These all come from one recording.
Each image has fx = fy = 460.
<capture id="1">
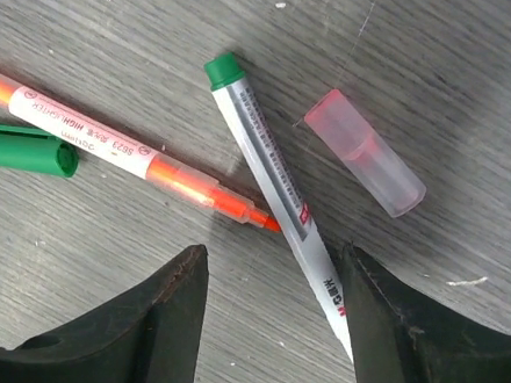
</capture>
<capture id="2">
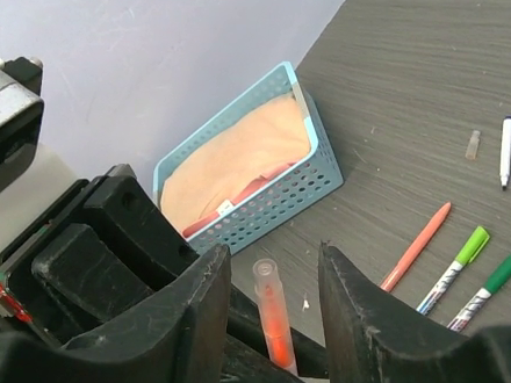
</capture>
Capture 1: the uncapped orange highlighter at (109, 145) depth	14.6cm
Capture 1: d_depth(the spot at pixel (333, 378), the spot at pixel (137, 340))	9.6cm
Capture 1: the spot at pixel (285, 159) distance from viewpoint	14.0cm
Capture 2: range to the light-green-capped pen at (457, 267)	42.9cm
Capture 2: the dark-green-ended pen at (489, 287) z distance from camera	39.9cm
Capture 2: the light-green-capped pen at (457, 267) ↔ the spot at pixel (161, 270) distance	34.2cm
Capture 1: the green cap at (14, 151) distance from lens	15.3cm
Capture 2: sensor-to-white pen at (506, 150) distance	45.4cm
